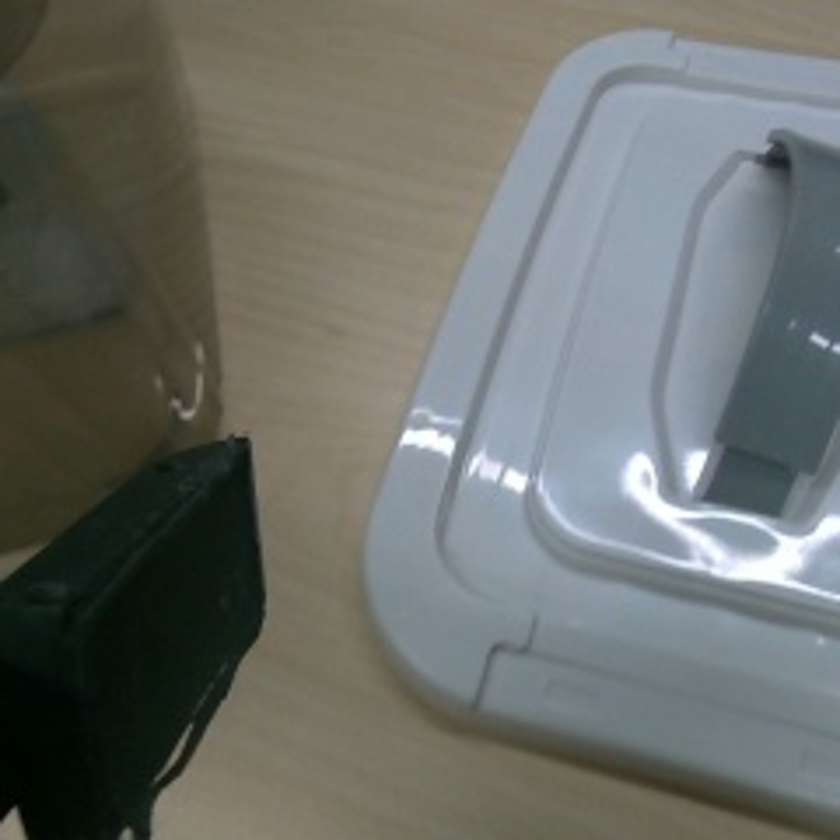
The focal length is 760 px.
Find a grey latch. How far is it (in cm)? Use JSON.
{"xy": [813, 323], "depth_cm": 17.0}
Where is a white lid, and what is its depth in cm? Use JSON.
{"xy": [670, 631], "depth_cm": 17.1}
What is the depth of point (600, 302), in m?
0.220
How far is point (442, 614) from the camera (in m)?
0.168
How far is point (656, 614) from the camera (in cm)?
17.3
